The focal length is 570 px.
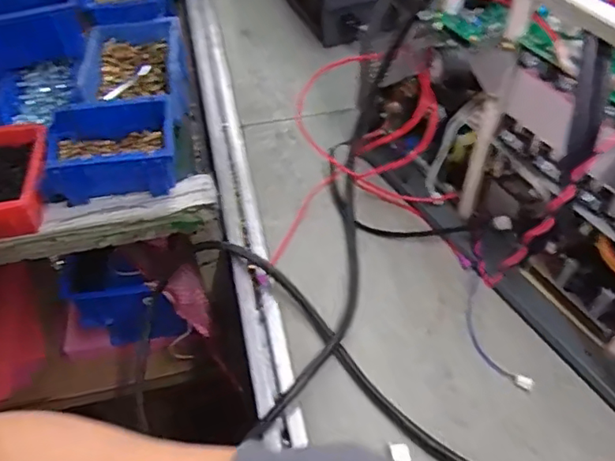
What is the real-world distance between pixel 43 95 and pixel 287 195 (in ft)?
1.17

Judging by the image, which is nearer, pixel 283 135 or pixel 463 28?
pixel 463 28

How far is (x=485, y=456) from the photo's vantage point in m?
0.51

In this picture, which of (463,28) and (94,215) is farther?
(94,215)

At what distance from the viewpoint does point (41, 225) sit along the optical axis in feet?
2.08

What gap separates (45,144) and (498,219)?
54.5cm

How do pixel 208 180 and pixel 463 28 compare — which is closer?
pixel 463 28

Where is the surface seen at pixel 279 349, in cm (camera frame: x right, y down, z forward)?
(-2.9, 12.3, 58.5)

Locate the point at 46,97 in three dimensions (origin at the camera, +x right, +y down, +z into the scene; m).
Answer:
(-0.346, -0.176, 0.750)

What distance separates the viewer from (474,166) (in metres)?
0.63

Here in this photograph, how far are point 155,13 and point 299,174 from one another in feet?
1.04

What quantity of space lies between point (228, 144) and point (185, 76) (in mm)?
114

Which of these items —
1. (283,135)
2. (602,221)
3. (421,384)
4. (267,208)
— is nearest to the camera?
(602,221)

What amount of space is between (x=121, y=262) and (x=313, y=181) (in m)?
0.36

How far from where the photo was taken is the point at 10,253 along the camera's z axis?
2.140ft

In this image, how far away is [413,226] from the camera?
69.4cm

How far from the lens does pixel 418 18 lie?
550mm

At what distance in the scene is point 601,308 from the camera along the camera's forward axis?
21.46 inches

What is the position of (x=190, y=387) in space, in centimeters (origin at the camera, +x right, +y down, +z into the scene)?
(-19.5, 26.2, 94.6)

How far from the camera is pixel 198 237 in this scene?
718mm

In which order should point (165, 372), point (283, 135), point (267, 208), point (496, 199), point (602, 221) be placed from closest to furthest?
point (602, 221) < point (496, 199) < point (267, 208) < point (283, 135) < point (165, 372)

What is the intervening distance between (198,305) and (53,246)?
0.684 feet

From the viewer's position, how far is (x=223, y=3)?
1032 mm
